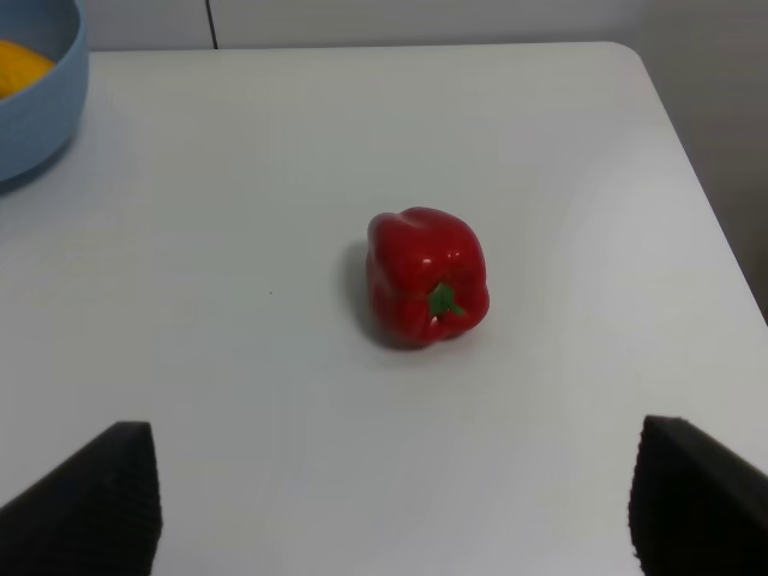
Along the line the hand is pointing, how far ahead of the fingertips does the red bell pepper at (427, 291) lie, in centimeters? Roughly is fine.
Approx. 30 cm
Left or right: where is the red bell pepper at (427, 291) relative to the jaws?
Right
